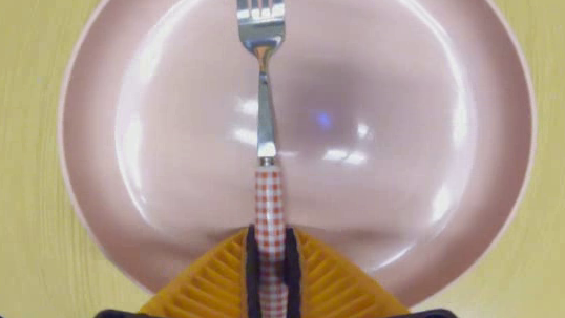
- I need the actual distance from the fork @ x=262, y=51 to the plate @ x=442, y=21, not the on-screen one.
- around 86 millimeters
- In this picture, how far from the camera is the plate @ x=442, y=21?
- around 132 millimeters
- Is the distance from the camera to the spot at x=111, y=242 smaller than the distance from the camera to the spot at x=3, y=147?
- yes
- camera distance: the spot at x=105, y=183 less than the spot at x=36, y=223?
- yes
